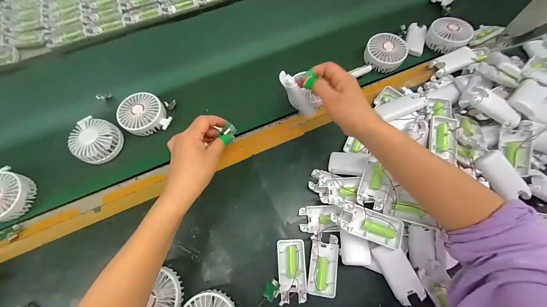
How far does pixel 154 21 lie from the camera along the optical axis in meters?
0.60

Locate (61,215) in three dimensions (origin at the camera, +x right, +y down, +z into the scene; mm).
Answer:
(-389, 115, 434)

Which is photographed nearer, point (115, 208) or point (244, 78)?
point (115, 208)

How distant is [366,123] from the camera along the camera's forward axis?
0.32 meters

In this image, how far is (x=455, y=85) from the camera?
484 millimetres

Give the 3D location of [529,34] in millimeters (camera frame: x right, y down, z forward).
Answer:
(562, -261, 517)

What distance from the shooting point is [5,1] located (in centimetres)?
60.7

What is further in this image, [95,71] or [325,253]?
[95,71]

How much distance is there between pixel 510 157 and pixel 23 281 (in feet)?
2.77

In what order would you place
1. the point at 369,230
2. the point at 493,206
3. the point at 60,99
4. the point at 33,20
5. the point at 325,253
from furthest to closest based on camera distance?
1. the point at 33,20
2. the point at 60,99
3. the point at 325,253
4. the point at 369,230
5. the point at 493,206

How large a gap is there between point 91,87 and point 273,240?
0.51 m

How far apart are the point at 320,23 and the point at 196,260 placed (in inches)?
24.46

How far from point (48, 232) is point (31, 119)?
0.25 meters

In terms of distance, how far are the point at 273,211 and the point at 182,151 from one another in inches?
7.89

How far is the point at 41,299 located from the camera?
387mm

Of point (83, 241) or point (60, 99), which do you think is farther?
point (60, 99)

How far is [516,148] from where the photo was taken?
15.27 inches

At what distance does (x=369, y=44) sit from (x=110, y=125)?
22.78 inches

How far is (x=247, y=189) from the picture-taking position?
1.463 ft

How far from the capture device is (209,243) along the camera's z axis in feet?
1.38

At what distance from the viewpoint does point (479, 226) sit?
0.27m

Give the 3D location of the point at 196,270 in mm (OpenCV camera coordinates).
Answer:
(-132, 201, 403)

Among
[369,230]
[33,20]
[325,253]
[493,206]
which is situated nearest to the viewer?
[493,206]
